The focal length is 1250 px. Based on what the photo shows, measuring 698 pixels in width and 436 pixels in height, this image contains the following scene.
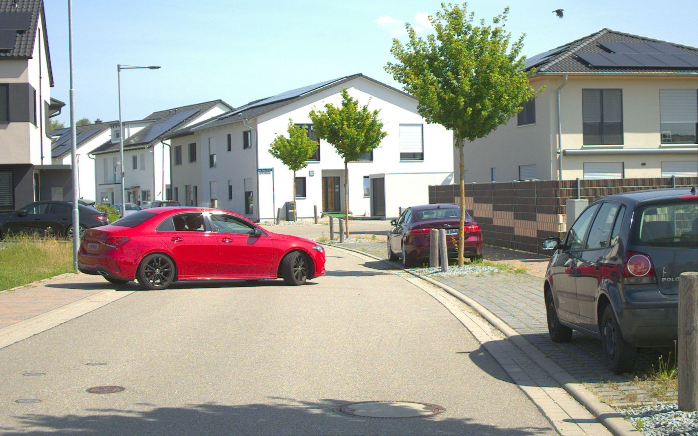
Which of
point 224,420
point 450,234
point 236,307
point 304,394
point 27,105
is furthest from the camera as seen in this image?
point 27,105

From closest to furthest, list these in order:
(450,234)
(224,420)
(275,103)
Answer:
(224,420)
(450,234)
(275,103)

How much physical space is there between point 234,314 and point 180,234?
5.23 m

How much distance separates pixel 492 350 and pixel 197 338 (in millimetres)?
3208

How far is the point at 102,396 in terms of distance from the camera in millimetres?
9378

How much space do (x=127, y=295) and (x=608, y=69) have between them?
2989 cm

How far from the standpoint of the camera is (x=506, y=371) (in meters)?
10.9

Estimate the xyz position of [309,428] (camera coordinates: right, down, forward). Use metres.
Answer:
(-0.24, 1.39, 8.07)

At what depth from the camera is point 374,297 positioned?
63.7 feet

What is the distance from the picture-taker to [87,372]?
1077cm

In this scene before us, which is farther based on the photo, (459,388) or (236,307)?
(236,307)

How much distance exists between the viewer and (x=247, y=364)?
448 inches

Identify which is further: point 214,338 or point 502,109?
point 502,109

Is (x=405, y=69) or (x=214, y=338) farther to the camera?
(x=405, y=69)

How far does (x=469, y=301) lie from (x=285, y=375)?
8682 mm

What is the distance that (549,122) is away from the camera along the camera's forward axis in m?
46.8

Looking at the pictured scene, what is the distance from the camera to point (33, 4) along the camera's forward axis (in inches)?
1859

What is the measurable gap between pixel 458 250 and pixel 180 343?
13.0 m

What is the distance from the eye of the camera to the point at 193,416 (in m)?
8.48

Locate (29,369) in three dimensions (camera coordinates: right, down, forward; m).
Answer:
(-2.79, 1.37, 10.97)

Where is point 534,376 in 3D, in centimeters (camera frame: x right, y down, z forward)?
(159, 137, 1056)

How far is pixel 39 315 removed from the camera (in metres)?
15.7

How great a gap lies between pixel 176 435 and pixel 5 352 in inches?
192
